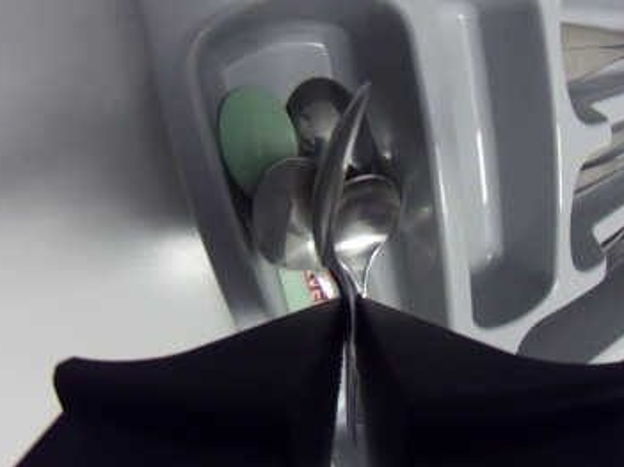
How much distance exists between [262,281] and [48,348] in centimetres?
9.4

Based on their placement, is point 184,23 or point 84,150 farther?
point 84,150

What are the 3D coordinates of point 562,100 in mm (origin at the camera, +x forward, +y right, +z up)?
(113, 85, 45)

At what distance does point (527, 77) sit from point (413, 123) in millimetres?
50

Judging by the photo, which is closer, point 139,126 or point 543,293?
point 139,126

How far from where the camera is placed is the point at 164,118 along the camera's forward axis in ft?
0.308

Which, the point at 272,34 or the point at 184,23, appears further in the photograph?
the point at 272,34

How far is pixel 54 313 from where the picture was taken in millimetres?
127

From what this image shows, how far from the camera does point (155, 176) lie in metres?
0.125

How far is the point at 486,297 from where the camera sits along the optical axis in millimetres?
155

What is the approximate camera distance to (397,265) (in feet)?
0.494

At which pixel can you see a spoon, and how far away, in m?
[358,226], 0.123 m

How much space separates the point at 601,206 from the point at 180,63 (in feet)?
0.712

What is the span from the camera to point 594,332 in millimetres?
187

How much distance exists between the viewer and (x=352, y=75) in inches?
5.02

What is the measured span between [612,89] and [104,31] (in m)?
0.233

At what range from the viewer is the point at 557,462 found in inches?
1.17

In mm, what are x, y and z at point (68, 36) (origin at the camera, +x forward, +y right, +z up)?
(101, -80, 60)
